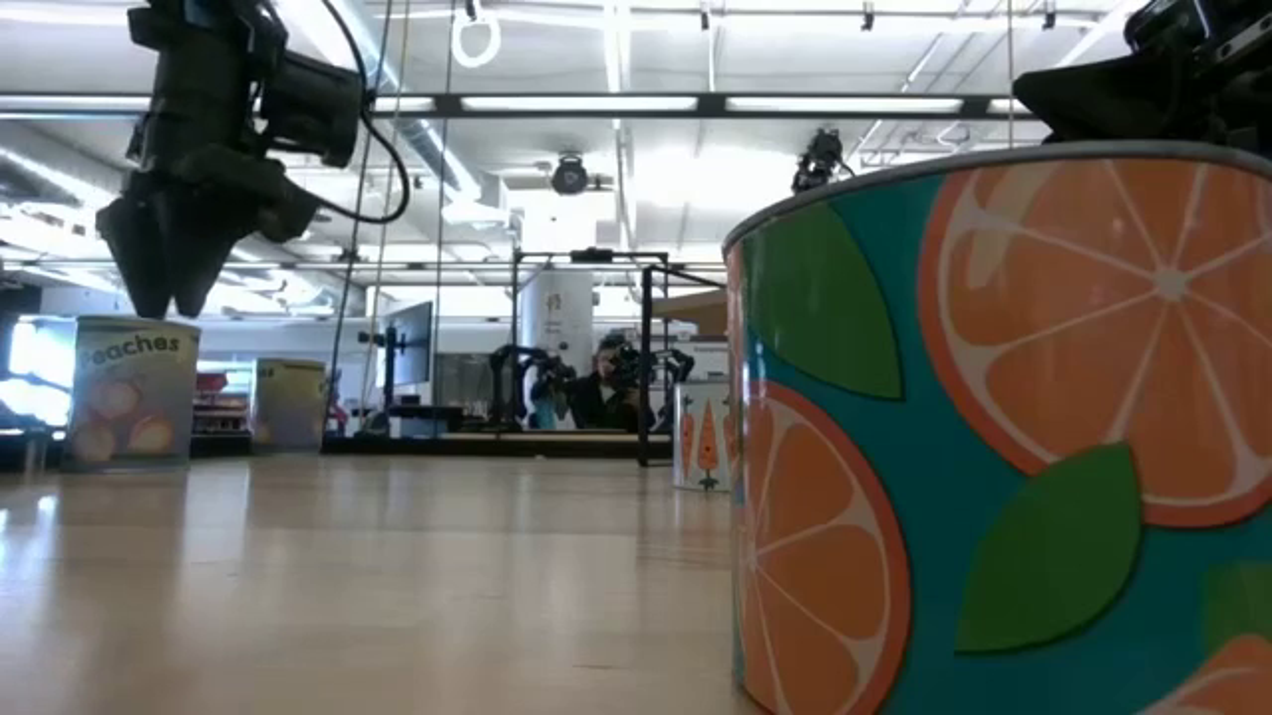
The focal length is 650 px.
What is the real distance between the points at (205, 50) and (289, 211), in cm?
11.8
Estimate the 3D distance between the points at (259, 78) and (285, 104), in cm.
4.9
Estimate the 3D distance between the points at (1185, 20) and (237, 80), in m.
0.622
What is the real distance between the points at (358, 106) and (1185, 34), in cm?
56.0
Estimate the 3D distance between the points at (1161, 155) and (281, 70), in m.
0.595
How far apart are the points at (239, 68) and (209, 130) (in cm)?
5.7
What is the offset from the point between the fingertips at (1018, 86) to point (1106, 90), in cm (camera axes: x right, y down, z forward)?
4.2, 0.8, -1.4
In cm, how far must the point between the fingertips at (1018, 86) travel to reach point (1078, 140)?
5.1
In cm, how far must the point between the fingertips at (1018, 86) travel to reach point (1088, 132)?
5.2
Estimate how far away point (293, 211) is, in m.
0.497
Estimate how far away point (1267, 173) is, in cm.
39.0
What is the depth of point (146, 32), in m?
0.456
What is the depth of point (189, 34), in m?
0.454
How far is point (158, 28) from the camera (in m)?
0.452
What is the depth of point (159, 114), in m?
0.438
